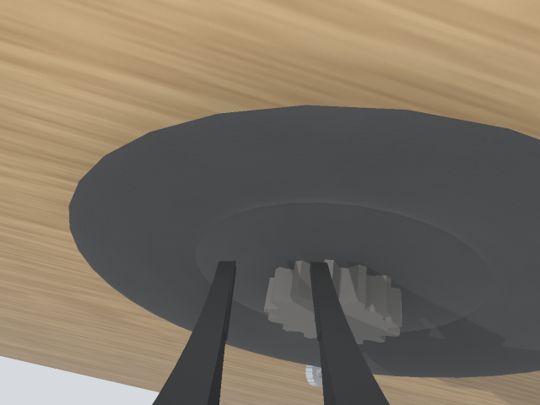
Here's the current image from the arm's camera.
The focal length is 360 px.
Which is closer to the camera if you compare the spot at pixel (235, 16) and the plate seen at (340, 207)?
The spot at pixel (235, 16) is nearer.
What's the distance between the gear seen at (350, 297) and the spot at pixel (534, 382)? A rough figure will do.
Roughly 8 in in a straight line.
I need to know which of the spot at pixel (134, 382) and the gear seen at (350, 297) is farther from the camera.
the spot at pixel (134, 382)
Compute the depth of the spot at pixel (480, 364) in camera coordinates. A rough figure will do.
Depth: 7 in.
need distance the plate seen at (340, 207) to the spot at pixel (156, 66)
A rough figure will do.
They're about 3 in apart.
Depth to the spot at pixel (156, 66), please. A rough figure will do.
3 in from the camera.
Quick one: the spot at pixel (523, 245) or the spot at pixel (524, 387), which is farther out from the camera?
The spot at pixel (524, 387) is further away.
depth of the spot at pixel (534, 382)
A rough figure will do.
It's 9 in away.
